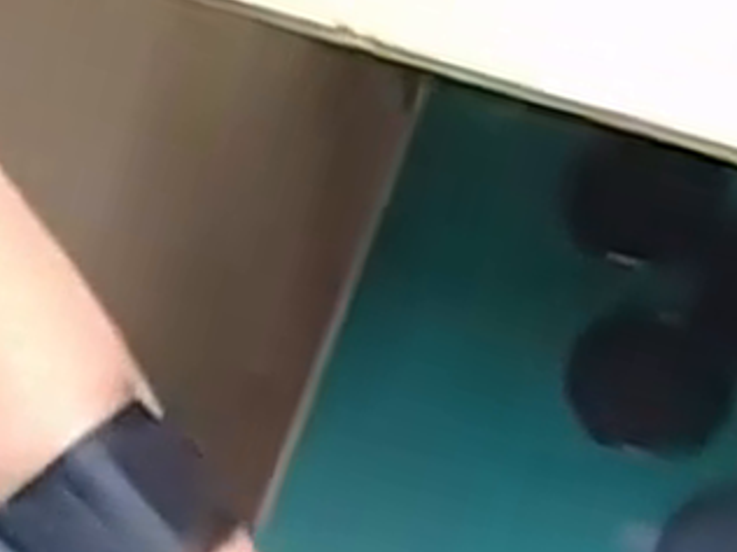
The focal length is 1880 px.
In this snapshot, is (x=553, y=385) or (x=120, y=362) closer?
(x=120, y=362)

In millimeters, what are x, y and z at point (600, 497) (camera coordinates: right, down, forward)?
(72, 69, 580)

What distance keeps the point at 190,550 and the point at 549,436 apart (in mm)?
233

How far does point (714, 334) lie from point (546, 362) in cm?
5.4

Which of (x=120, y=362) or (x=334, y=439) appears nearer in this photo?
(x=120, y=362)

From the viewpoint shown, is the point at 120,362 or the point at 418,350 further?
the point at 418,350

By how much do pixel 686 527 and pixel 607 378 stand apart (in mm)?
55

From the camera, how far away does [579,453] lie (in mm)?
589

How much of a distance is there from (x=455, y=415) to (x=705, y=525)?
0.085 m

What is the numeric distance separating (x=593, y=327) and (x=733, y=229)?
0.056 metres

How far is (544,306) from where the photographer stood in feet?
1.999

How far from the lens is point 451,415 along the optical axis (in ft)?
1.948

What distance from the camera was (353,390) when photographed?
59.7 cm

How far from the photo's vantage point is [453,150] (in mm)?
631

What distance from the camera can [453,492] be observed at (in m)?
0.582

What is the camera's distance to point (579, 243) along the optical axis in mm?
617

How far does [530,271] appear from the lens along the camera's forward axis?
24.18 inches

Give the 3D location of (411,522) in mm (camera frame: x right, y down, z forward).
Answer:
(13, 76, 576)

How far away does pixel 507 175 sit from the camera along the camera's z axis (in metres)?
0.627

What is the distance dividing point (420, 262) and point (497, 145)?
0.049 metres

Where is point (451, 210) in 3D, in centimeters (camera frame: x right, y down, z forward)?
(2.7, -2.1, 62.2)
